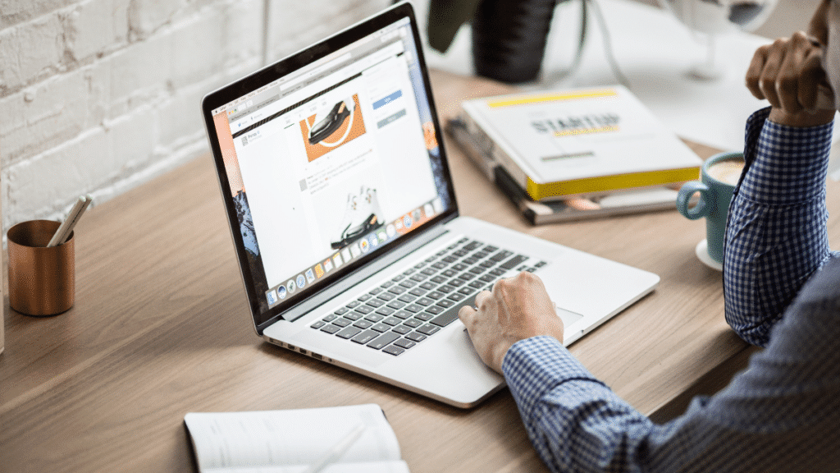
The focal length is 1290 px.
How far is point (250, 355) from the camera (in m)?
1.252
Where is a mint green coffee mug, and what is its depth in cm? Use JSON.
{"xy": [712, 199], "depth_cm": 137.7}
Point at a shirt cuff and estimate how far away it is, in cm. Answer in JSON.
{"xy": [540, 370], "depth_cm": 115.3}
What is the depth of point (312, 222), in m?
1.299
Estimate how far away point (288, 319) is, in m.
1.281
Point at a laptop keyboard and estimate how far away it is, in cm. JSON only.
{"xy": [422, 297], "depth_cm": 131.5}
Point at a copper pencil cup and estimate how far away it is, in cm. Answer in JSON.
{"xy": [39, 269], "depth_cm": 126.5}
